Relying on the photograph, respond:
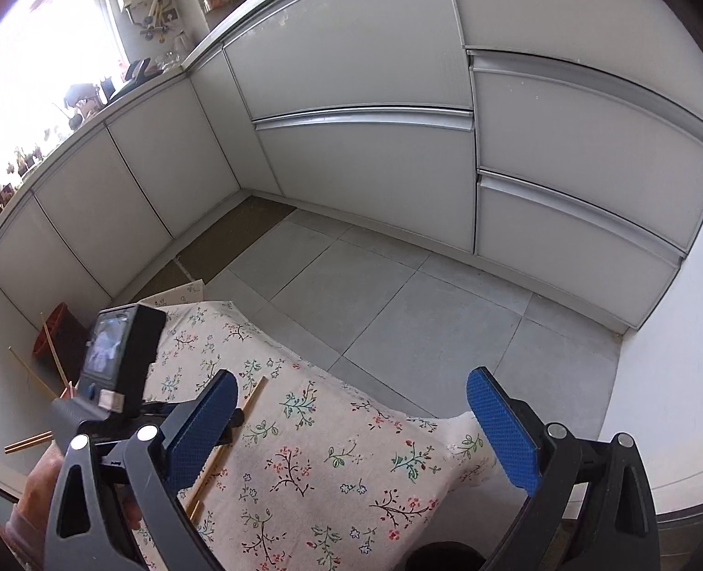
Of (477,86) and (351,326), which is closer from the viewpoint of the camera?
(477,86)

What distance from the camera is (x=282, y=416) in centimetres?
27.8

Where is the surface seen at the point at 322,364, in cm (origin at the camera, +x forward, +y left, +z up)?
(61.4, 6.4, -17.5)

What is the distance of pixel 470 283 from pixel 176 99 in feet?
4.215

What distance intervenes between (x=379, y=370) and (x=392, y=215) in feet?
1.251

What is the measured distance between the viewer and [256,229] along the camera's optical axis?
108.8 centimetres

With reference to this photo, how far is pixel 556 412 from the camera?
0.401 m

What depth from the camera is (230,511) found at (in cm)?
20.8

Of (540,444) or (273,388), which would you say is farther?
(273,388)

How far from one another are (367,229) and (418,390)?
21.64 inches

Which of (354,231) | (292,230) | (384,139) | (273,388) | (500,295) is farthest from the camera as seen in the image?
(292,230)

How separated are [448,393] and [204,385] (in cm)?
42.8

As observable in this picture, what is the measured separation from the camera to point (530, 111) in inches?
11.77

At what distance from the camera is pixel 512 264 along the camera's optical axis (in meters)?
0.535

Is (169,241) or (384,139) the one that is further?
(169,241)

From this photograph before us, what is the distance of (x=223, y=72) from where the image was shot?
0.676 metres

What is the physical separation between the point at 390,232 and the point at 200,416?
784 mm

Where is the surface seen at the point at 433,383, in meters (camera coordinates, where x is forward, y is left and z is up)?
(0.523, -0.163, -0.192)

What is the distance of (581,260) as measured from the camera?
0.392 meters

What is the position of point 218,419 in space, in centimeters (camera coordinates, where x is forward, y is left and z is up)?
(8.6, 4.8, -4.8)

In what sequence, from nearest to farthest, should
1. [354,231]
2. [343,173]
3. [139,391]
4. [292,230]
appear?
[139,391]
[343,173]
[354,231]
[292,230]

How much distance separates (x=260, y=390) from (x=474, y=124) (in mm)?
505

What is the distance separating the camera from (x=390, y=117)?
1.606ft
